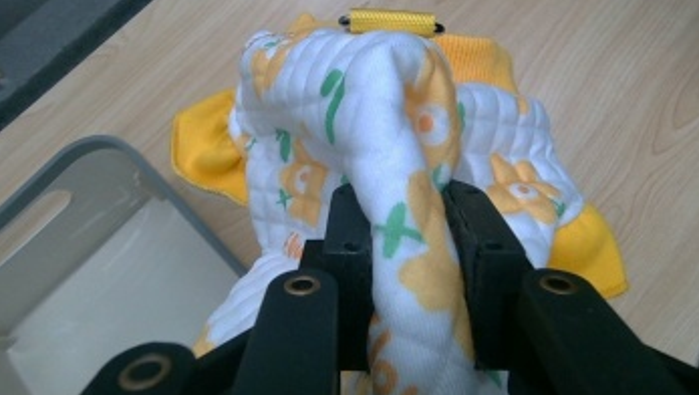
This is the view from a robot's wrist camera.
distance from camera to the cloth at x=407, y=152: 8.7 cm
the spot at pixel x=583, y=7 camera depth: 37.0 cm
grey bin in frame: yes
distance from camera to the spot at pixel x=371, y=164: 8.6 cm
